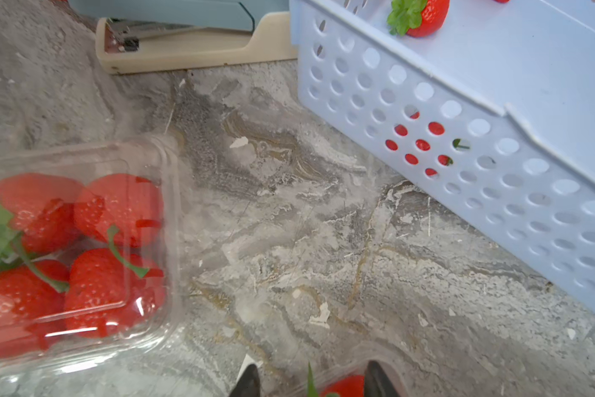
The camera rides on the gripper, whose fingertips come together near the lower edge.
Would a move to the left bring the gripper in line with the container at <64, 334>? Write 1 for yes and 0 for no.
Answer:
1
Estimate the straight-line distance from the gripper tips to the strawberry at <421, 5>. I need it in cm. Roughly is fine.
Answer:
24 centimetres.
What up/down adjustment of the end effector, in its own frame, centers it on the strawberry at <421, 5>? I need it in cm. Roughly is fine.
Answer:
Up by 12 centimetres.
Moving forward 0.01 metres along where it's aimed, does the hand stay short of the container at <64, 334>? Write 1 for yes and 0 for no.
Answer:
1
